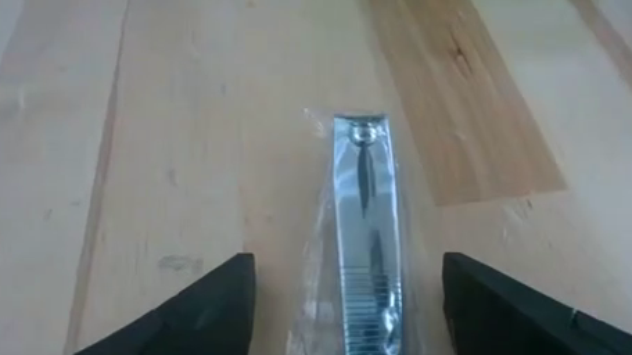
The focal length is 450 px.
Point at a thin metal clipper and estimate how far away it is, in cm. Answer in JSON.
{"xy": [365, 190], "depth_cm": 11.0}
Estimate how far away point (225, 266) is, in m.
0.094
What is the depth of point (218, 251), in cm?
11.8
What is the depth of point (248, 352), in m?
0.095
